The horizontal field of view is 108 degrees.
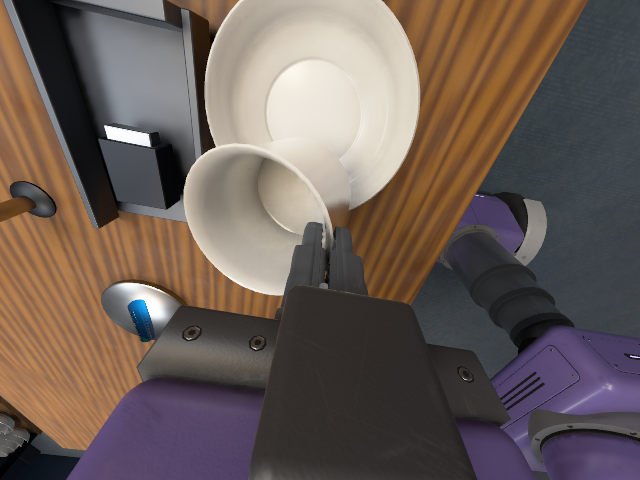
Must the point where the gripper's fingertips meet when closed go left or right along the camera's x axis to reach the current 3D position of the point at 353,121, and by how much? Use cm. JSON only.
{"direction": "right", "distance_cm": 3.7}

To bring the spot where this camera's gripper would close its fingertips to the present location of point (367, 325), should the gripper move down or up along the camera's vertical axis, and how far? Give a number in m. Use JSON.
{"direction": "down", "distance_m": 0.017}

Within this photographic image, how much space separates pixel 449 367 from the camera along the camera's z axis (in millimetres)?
69

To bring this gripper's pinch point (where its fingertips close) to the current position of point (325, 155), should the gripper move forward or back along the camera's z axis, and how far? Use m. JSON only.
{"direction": "forward", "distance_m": 0.022}

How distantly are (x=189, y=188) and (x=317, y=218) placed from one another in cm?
11.6

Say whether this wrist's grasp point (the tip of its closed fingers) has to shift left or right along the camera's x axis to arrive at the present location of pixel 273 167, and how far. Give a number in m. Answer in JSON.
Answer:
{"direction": "left", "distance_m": 0.047}

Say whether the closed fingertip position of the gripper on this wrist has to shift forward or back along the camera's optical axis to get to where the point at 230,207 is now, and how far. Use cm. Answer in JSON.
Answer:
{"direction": "forward", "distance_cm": 4.1}

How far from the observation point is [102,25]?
0.794 ft

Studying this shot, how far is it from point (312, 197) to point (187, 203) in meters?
0.107

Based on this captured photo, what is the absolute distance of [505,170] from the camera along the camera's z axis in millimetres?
1039

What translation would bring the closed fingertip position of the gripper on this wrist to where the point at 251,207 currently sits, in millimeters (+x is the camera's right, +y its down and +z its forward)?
(-70, -33, 68)

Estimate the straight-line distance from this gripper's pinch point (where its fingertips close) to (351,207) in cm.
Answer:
14.6

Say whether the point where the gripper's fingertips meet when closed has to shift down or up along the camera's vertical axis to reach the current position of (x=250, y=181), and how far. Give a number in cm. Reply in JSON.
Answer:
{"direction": "up", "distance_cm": 5.6}

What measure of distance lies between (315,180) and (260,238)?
0.102 meters

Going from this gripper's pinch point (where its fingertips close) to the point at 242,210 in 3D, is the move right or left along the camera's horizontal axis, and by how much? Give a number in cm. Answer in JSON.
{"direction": "left", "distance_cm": 7.5}

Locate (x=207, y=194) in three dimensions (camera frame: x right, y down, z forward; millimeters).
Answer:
(-81, -33, 168)

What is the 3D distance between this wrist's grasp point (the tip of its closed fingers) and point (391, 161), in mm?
167

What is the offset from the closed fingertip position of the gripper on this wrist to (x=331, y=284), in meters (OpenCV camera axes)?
(0.002, 0.019, -0.052)

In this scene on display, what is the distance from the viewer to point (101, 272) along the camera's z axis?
44.0 cm

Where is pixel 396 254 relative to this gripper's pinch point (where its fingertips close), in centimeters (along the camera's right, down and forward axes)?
(12.5, 2.3, 23.4)
